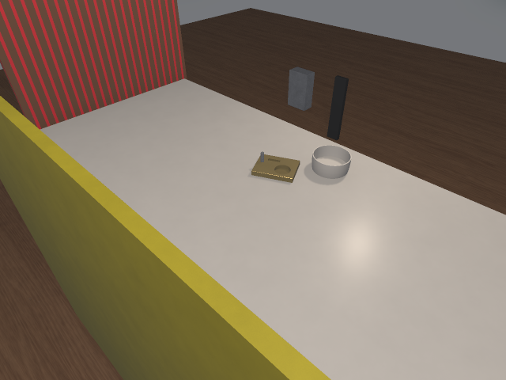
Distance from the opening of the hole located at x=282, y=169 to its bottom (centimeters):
1.1 cm
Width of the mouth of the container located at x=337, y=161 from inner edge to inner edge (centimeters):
9.9 cm
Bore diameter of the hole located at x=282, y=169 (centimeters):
4.5 cm
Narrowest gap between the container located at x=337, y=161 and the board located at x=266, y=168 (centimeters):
3.3 cm
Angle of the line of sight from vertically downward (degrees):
51°
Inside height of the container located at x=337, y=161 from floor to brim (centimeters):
3.6 cm
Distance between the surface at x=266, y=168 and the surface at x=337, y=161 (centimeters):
20.5 cm
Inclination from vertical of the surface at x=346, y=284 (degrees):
90°
